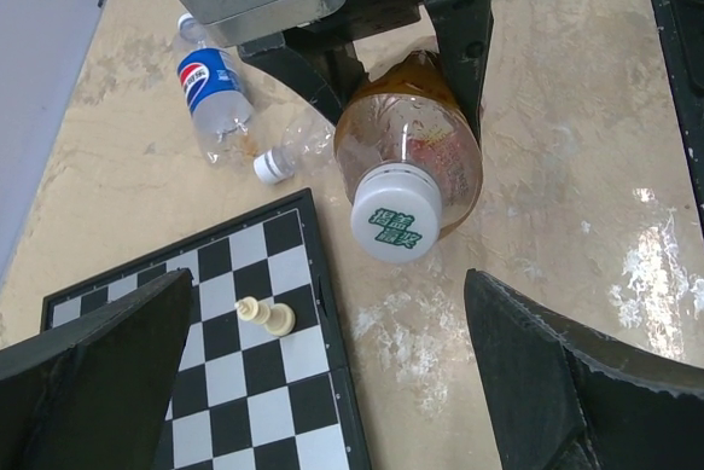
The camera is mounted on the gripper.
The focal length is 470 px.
### Which sideways error, right or left from the camera's view, does the gripper have when the small white cap at (268, 167) is the reference?
[A] left
[B] right
[B]

### Would a small move of the gripper to the camera's left take it farther from the small white cap at (268, 167)?
[A] no
[B] yes
[A]

